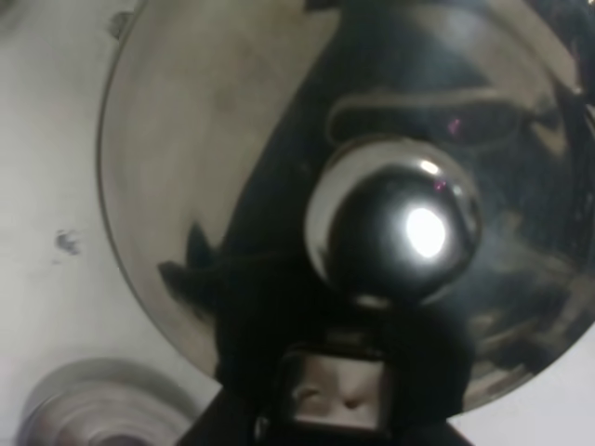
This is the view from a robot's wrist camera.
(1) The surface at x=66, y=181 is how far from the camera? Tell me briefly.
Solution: Approximately 20.5 centimeters.
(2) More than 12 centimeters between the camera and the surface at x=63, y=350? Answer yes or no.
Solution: yes
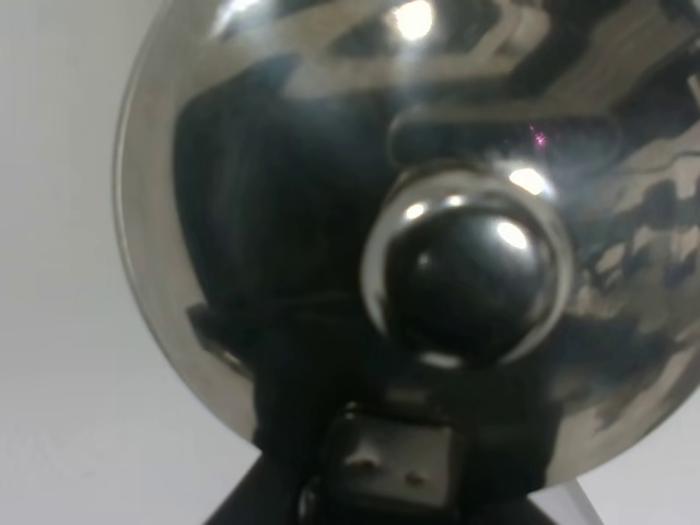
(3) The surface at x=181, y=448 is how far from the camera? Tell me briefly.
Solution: Approximately 27.1 centimeters.
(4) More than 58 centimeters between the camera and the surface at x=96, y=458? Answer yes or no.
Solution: no
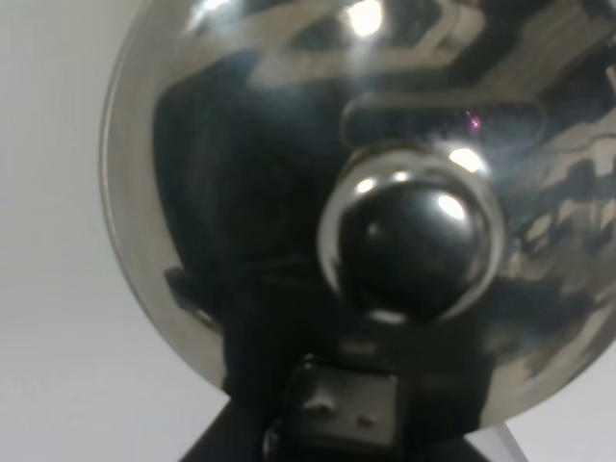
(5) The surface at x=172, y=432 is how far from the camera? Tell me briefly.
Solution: Approximately 29.1 centimeters.
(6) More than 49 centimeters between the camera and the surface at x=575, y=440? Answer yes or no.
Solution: no
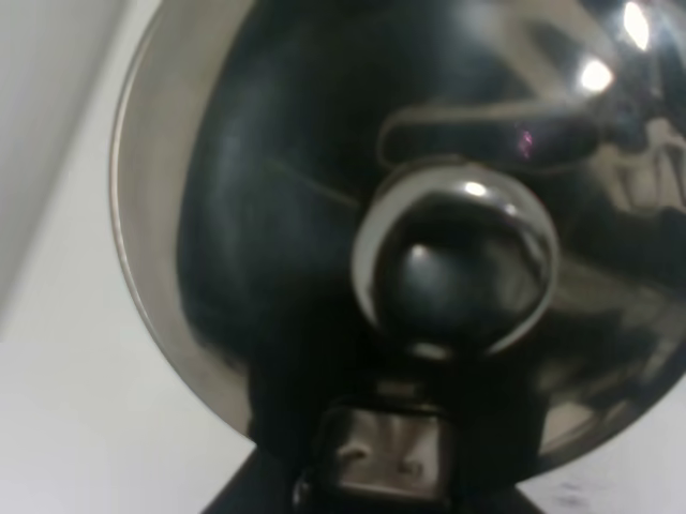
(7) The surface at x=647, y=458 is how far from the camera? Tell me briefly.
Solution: Approximately 26.0 centimeters.
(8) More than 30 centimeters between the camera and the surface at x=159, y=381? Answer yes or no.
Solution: yes
